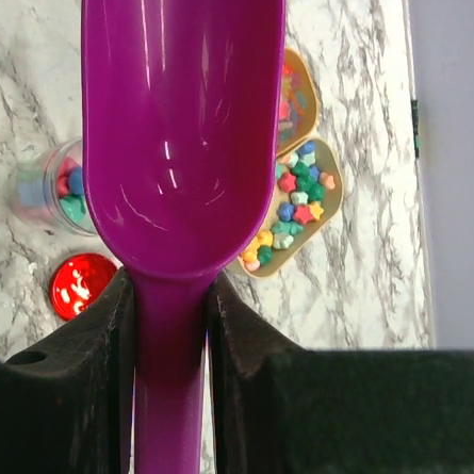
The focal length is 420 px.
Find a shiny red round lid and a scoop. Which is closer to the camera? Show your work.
Shiny red round lid: at (83, 276), depth ≈ 36.7 cm
Scoop: at (183, 37), depth ≈ 12.6 cm
Depths: 12.6 < 36.7
Answer: scoop
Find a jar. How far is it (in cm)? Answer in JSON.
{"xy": [44, 201], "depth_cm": 30.1}
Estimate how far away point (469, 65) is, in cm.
63.5
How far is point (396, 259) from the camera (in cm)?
67.1
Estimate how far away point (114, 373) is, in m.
0.087
